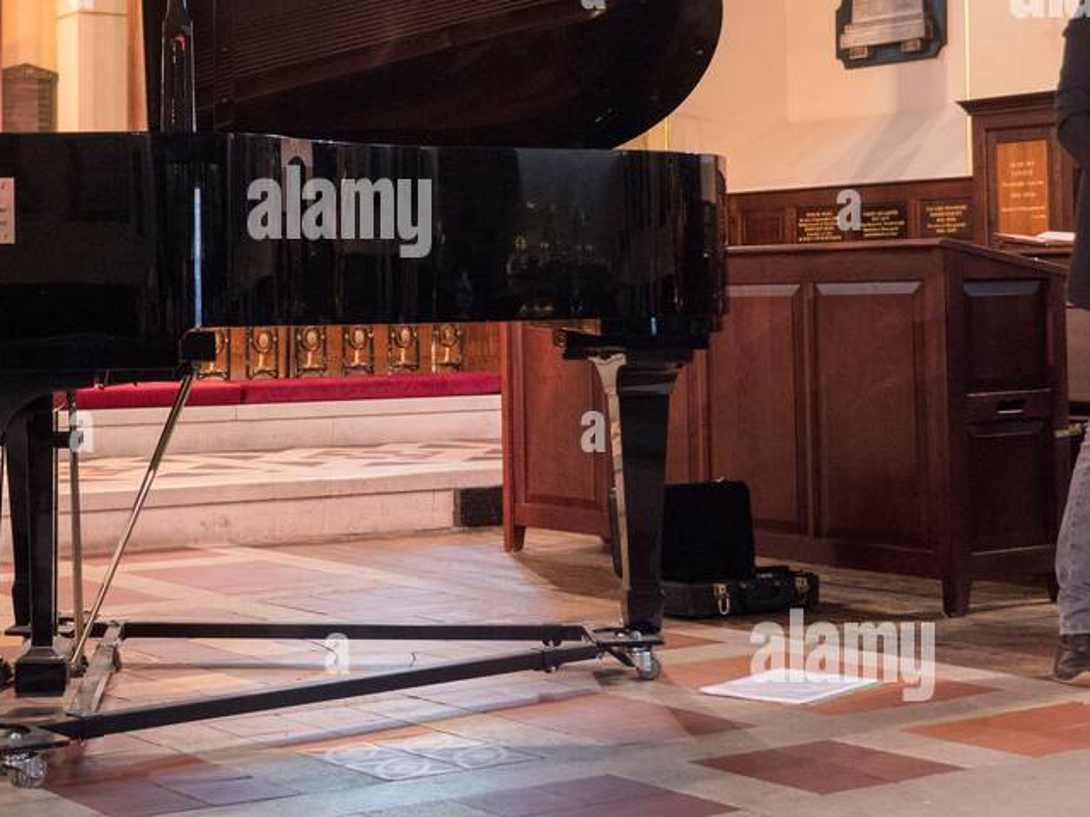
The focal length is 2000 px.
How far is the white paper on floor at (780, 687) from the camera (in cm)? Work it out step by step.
Edges: (705, 687), (874, 687)
Actual size ~ 31.4 cm
Size in pixels = 874 - 705 = 169 px
Distance from the camera = focal length * actual size / size in pixels = 2000 * 31.4 / 169 = 371.6 cm
